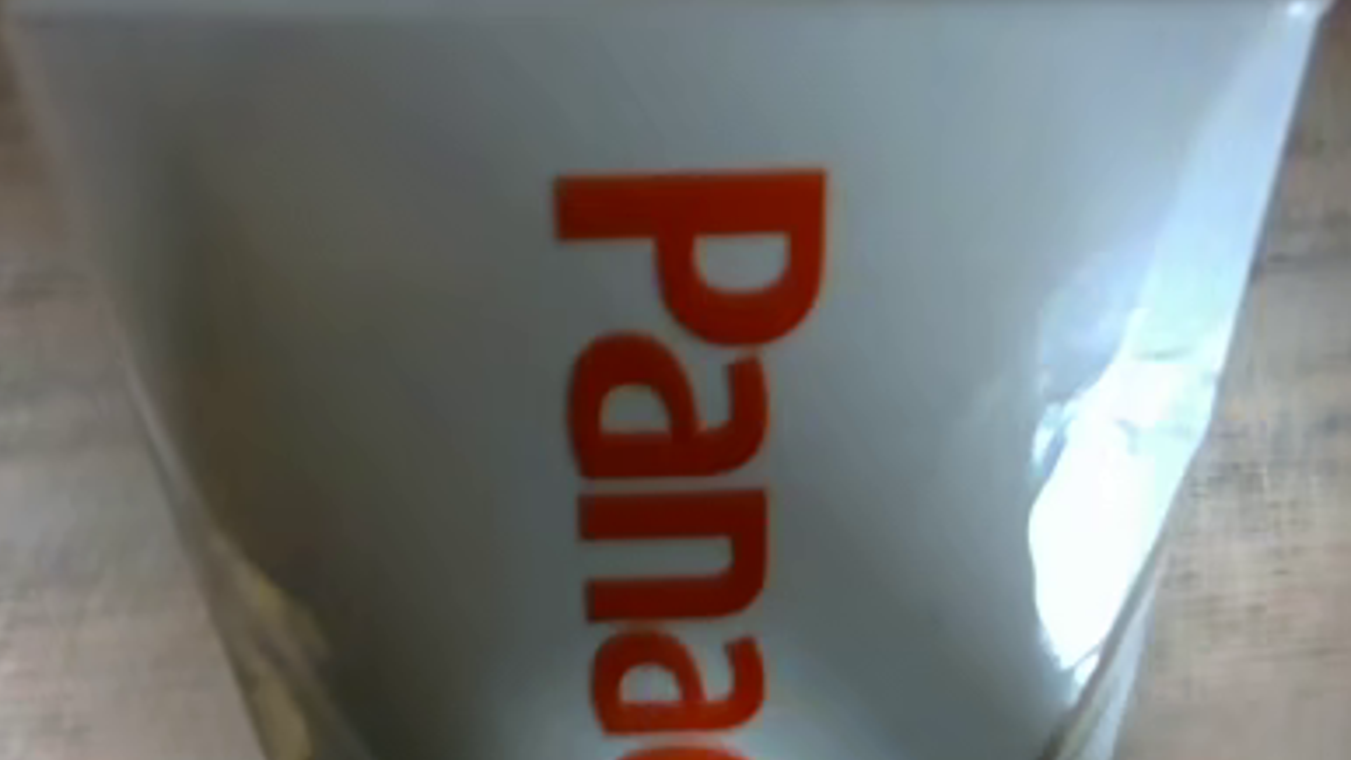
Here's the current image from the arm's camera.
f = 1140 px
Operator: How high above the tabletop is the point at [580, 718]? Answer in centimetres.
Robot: ~3.2cm
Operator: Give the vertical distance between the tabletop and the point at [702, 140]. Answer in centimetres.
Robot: ~2.6cm
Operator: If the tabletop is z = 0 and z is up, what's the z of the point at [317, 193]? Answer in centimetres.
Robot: ~2.4cm
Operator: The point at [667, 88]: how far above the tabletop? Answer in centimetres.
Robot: ~2.6cm
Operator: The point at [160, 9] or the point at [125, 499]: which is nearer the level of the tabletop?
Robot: The point at [125, 499]
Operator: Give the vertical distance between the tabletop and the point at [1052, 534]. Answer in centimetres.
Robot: ~3.1cm
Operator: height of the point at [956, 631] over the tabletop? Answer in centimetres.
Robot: ~3.2cm
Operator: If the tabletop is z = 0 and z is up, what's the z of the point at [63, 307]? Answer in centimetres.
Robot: ~0.0cm
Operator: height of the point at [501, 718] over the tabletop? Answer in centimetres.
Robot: ~3.1cm
